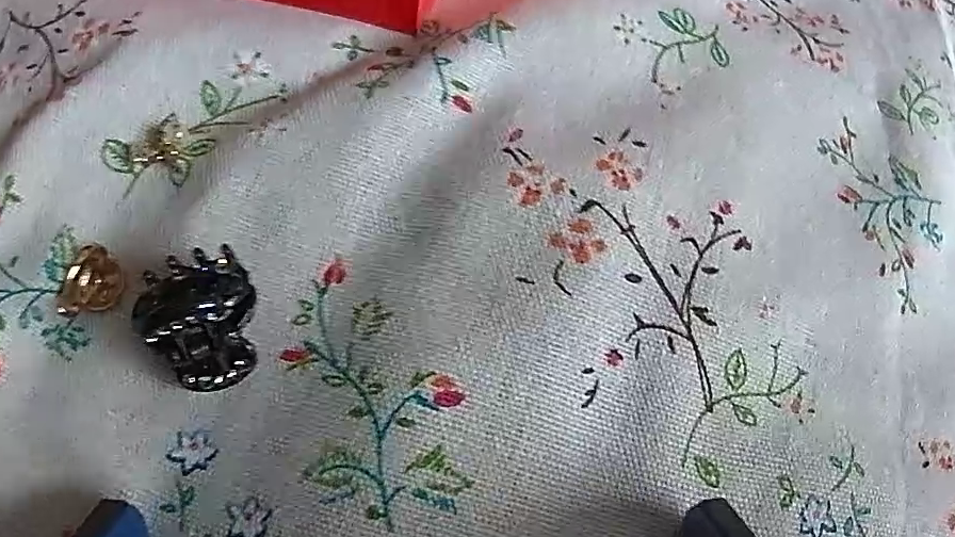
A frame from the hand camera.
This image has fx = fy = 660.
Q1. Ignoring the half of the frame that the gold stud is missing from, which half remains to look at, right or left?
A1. left

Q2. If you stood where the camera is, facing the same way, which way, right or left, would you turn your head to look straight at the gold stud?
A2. left

